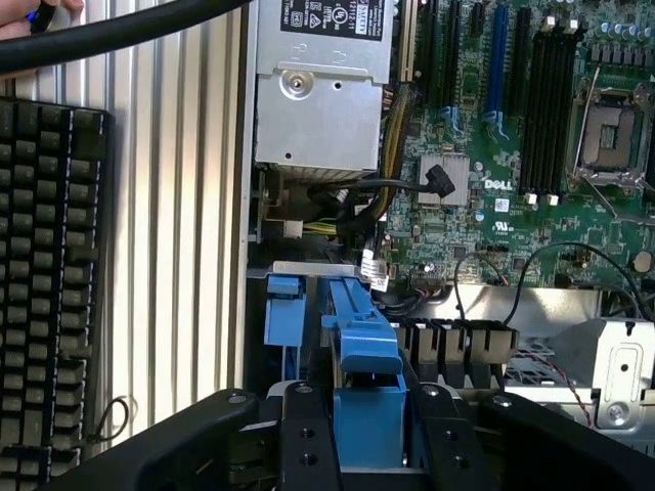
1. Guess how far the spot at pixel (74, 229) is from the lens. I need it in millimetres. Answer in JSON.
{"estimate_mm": 329}
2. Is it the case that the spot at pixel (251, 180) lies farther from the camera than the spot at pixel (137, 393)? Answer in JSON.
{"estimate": false}
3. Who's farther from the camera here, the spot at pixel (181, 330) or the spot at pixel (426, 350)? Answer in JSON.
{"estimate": "spot at pixel (181, 330)"}
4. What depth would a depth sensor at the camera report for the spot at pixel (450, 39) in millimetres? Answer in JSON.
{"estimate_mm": 343}
